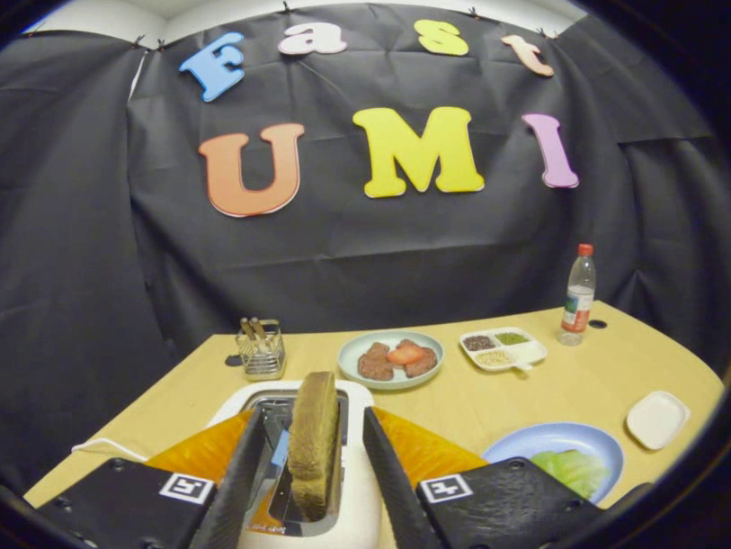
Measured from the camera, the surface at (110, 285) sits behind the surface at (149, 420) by 24.9 centimeters.
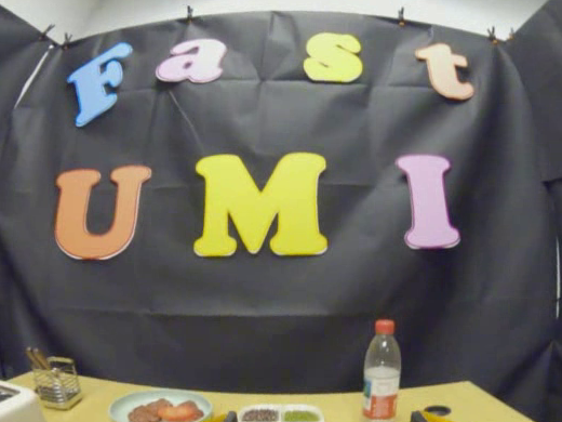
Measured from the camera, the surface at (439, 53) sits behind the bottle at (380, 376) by 57.7 centimeters.
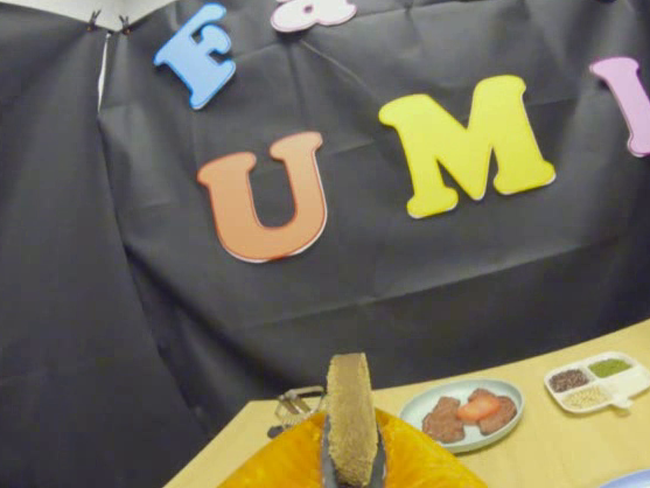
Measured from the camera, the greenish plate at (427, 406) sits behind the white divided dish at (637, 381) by 19.2 centimeters.
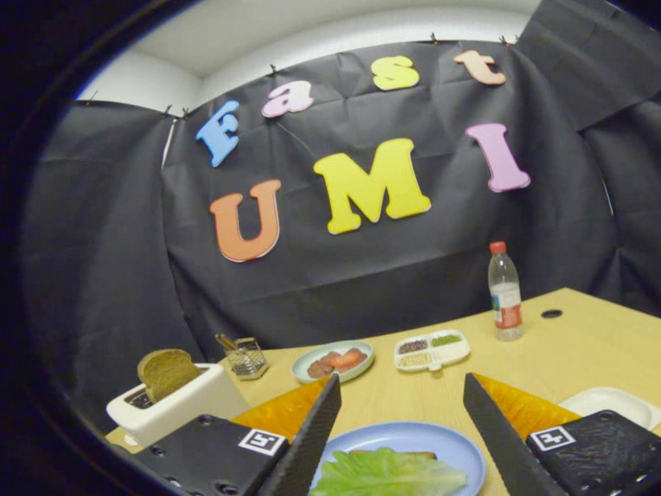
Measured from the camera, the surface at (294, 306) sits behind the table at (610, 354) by 71.7 centimeters.
